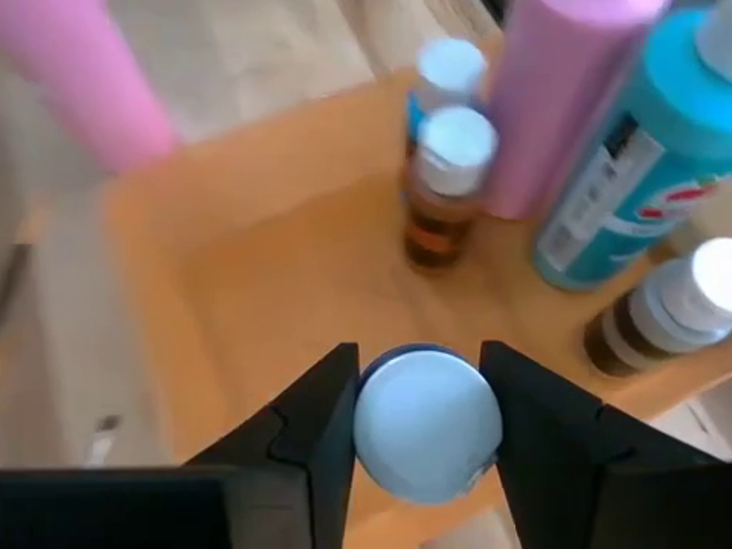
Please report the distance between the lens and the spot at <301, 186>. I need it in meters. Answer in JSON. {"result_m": 0.272}
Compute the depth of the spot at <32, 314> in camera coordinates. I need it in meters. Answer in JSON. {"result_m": 0.263}
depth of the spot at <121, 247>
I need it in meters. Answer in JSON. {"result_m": 0.214}
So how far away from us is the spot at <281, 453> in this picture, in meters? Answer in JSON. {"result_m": 0.060}
